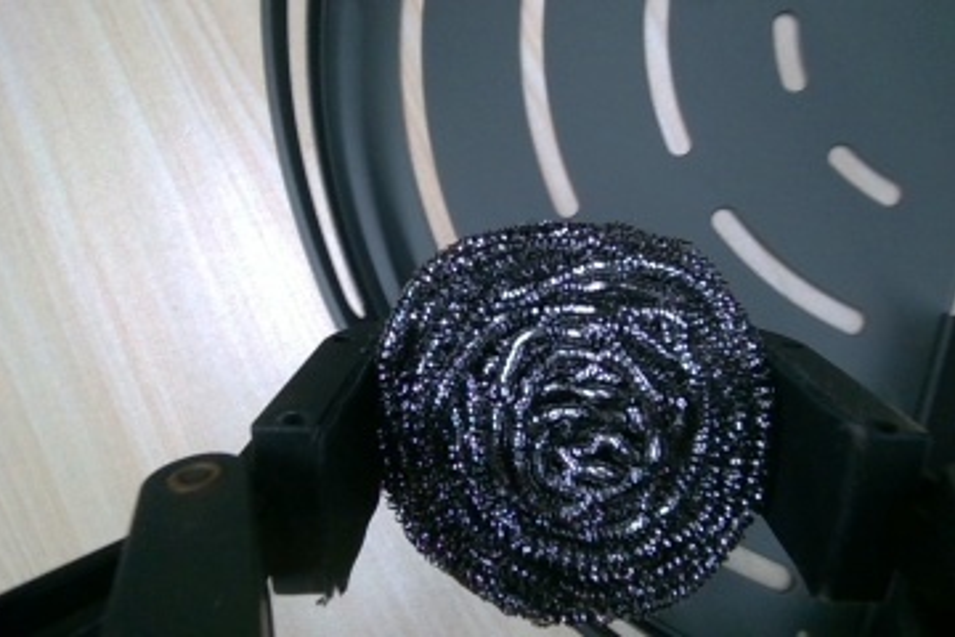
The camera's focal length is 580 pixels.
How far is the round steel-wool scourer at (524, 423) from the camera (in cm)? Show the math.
Real span ≈ 4.7 cm
Endpoints: (383, 423), (767, 423)
Apparent span = 767 - 383 = 384 px
Depth = focal length · real span / apparent span = 580 · 4.7 / 384 = 7.1 cm
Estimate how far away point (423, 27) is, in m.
0.190
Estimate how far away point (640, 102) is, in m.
0.185
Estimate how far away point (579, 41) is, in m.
0.187
